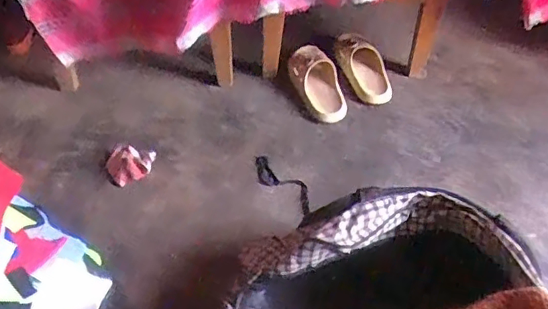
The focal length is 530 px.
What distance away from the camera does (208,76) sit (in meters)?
1.160

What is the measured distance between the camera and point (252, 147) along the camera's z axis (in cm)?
108.6

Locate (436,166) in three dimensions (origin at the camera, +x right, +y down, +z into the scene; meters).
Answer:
(0.334, 0.024, 1.080)

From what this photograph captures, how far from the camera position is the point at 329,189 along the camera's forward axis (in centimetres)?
105.3

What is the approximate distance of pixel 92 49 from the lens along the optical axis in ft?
3.568

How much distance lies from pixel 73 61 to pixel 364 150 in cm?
62.4

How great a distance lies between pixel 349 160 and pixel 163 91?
0.421 metres

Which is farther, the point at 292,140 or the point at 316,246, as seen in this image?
the point at 292,140

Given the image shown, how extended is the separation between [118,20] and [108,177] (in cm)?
30.2

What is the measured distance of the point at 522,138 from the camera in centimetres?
112.6

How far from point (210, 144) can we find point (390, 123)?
39.6 centimetres

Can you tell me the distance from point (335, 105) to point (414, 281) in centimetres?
43.1

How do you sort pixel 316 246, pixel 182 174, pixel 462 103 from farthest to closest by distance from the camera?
pixel 462 103 > pixel 182 174 > pixel 316 246

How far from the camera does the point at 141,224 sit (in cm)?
100.4

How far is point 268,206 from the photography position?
3.322 feet

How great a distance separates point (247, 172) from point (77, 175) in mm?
317

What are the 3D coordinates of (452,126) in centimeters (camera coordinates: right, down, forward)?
(38.5, -6.0, 112.8)

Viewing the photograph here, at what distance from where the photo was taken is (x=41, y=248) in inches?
18.04

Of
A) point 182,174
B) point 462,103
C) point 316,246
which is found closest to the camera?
point 316,246

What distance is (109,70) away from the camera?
3.654 feet

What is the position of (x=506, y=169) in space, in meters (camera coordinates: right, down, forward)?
(0.480, 0.031, 1.079)

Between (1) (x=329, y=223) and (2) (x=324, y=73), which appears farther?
(2) (x=324, y=73)

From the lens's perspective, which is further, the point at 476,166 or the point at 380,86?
the point at 380,86
